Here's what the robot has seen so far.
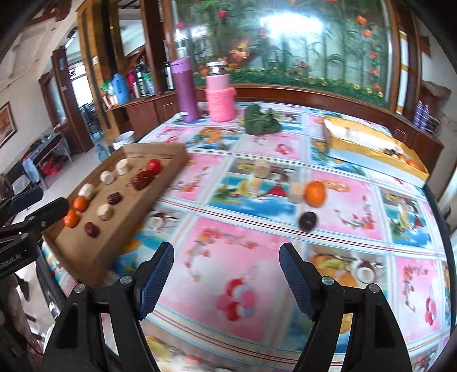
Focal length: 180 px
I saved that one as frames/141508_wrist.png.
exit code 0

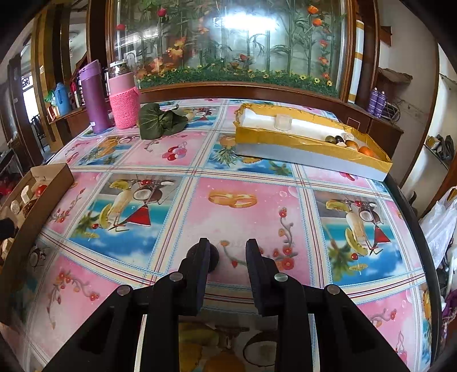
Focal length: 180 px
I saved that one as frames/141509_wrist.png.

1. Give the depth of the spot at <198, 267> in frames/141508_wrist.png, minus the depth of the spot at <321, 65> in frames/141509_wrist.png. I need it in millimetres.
-682 mm
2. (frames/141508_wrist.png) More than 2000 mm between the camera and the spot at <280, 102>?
no
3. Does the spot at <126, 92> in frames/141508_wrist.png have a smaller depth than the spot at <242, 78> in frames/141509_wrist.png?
no
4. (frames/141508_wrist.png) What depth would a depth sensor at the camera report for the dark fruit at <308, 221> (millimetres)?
195 mm
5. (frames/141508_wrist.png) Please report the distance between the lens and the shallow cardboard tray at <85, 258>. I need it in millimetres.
193 mm
